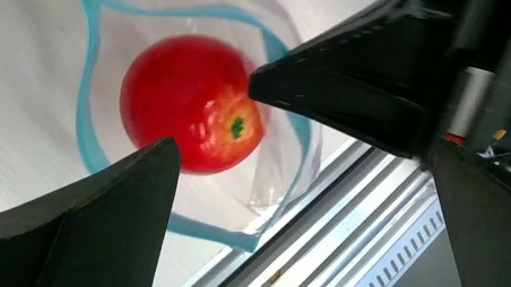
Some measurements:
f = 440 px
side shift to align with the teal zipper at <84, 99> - 6.3 inches to the left
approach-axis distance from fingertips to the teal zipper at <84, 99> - 4.5 inches
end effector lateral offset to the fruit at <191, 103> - 2.3 inches to the left
